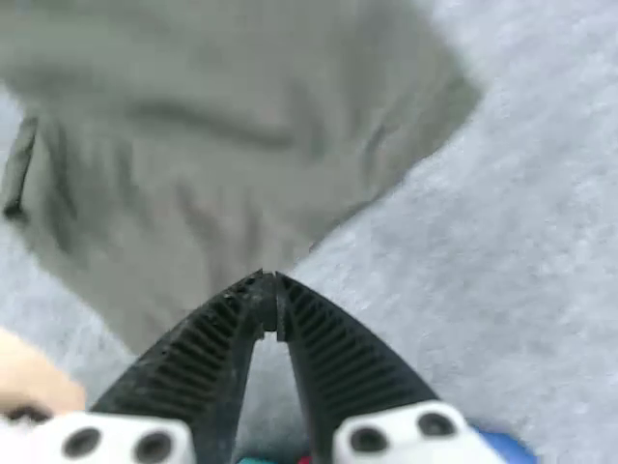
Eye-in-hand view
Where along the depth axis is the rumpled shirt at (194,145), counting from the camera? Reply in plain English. The rumpled shirt at (194,145) appears at a camera distance of 20.6 centimetres.
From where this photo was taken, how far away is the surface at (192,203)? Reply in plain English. The camera's distance to the surface at (192,203) comes out to 21.5 centimetres.
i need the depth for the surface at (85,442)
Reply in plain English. The image puts the surface at (85,442) at a depth of 7.3 centimetres.
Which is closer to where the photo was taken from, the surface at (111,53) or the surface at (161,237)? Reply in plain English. Between the surface at (111,53) and the surface at (161,237), the one that comes first in depth is the surface at (111,53).
